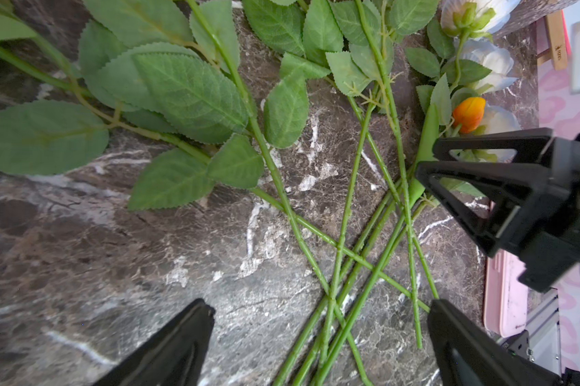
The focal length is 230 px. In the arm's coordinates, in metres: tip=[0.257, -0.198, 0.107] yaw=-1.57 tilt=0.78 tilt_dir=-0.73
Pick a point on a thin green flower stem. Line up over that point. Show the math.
Thin green flower stem: pixel (49, 81)
Going straight down, the gripper lands at: (251, 261)
Gap right in the image ~ -0.109 m
Gap up in the image ~ 0.102 m
Image right, in the arm's axes = (cos(yaw), sin(yaw)) = (cos(-1.57), sin(-1.57)) = (0.001, -1.000)
Image up, in the arm's axes = (-sin(yaw), cos(yaw)) = (1.000, 0.001)
Move = gap right * image right + gap up * image up = -0.109 * (0.001, -1.000) + 0.102 * (1.000, 0.001) = (0.102, 0.109) m
New position = tip + move = (0.257, -0.198) + (0.102, 0.109) = (0.359, -0.089) m
Length of the move = sqrt(0.102**2 + 0.109**2) = 0.149 m
Already lined up (within 0.02 m)? 0.149 >= 0.02, so no
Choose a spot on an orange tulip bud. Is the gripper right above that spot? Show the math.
Orange tulip bud: pixel (468, 114)
Going straight down, the gripper lands at: (251, 261)
Gap right in the image ~ 0.244 m
Gap up in the image ~ 0.140 m
Image right, in the arm's axes = (cos(yaw), sin(yaw)) = (cos(-1.57), sin(-1.57)) = (0.001, -1.000)
Image up, in the arm's axes = (-sin(yaw), cos(yaw)) = (1.000, 0.001)
Move = gap right * image right + gap up * image up = 0.244 * (0.001, -1.000) + 0.140 * (1.000, 0.001) = (0.140, -0.244) m
New position = tip + move = (0.257, -0.198) + (0.140, -0.244) = (0.397, -0.442) m
Length of the move = sqrt(0.140**2 + (-0.244)**2) = 0.281 m
Lined up (within 0.02 m)? 0.281 >= 0.02, so no
